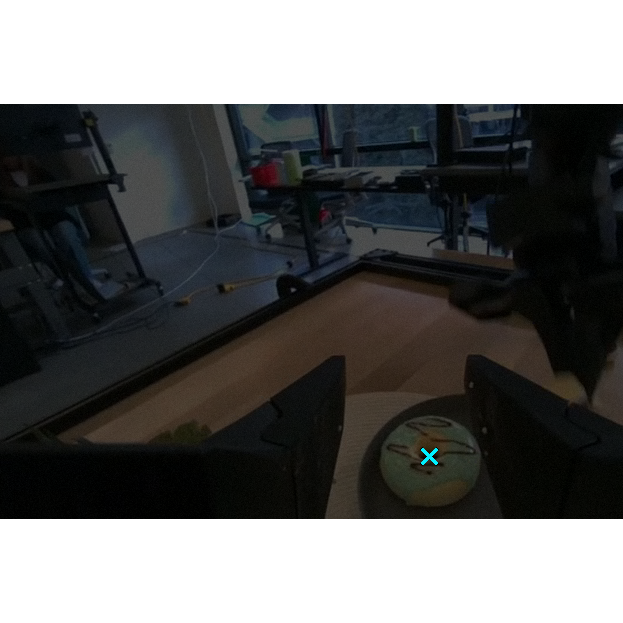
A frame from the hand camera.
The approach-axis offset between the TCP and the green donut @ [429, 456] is 6.2 inches.
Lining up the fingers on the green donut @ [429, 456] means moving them 1.6 inches right and 6.4 inches down.
